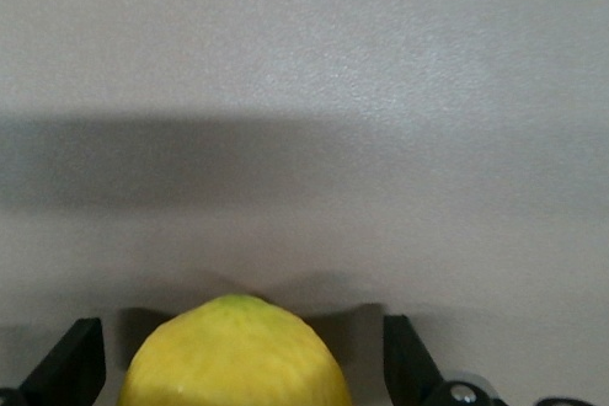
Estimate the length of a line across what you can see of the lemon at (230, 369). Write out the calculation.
Real size ≈ 5.5 cm
Endpoints: (128, 369), (340, 369)
Apparent size = 340 − 128 = 212 px
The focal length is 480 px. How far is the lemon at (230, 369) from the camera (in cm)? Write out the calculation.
Distance = focal length × real size ÷ apparent size = 480 × 5.5 ÷ 212 = 12.5 cm
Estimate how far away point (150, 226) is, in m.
0.146
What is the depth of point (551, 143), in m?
0.145
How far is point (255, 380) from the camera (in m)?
0.113
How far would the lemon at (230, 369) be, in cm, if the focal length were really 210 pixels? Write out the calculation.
Distance = focal length × real size ÷ apparent size = 210 × 5.5 ÷ 212 = 5.4 cm
